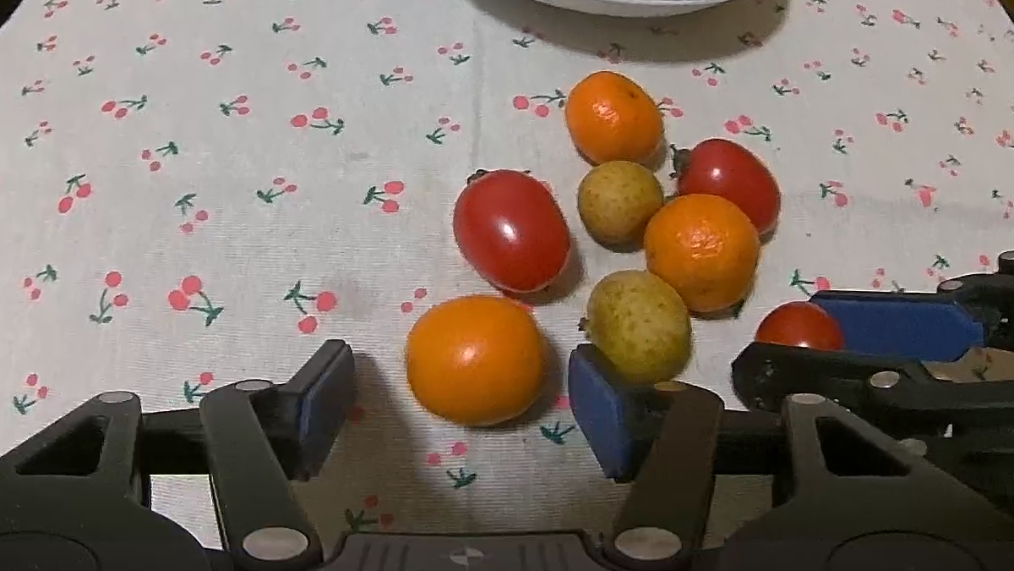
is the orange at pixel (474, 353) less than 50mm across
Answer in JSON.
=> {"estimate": true}
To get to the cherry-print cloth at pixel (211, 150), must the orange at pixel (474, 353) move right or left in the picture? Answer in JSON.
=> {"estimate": "left"}
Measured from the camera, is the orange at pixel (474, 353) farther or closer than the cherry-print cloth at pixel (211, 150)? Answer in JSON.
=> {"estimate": "closer"}
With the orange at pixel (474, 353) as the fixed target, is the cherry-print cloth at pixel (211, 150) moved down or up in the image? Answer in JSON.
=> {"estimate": "down"}
